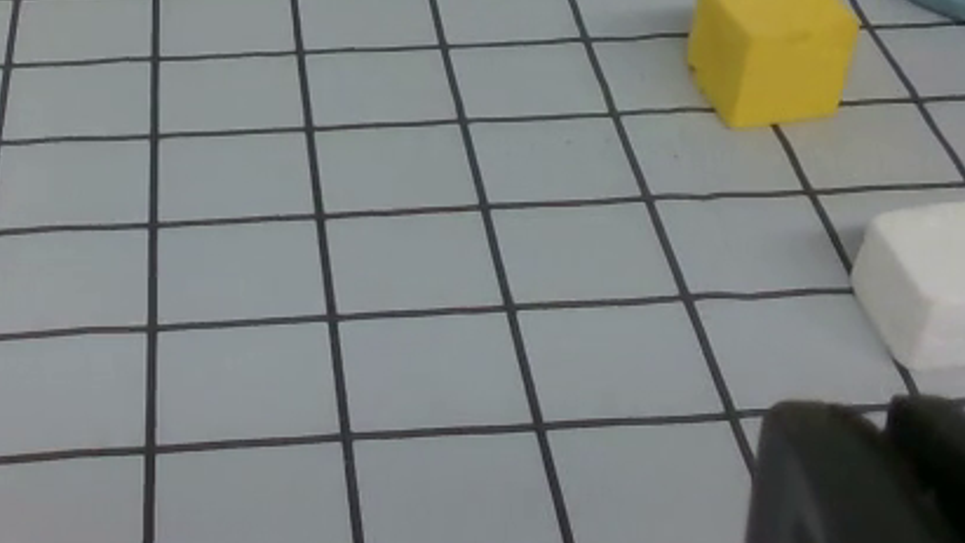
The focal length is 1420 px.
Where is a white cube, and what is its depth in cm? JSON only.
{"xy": [952, 285], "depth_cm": 38.3}
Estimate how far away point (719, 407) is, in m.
0.388
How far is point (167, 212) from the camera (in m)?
0.446
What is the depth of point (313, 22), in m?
0.528
